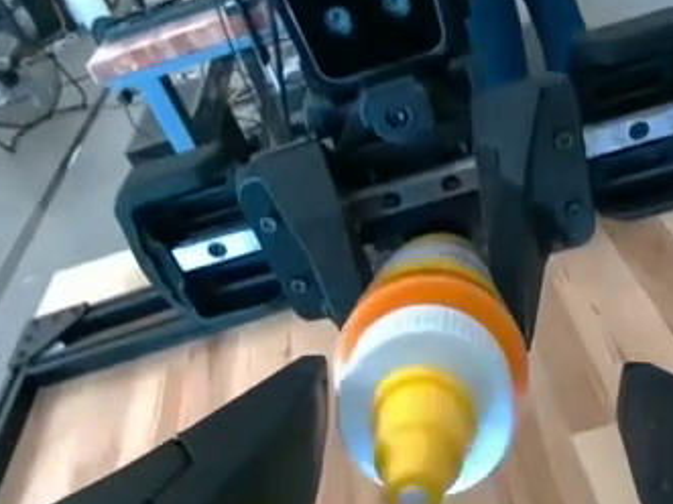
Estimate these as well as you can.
Determine the displacement, expressed in the gripper frame, that brings the fingertips to the bottle @ (430,356).
Left 0.010 m, then up 0.010 m, then back 0.006 m.
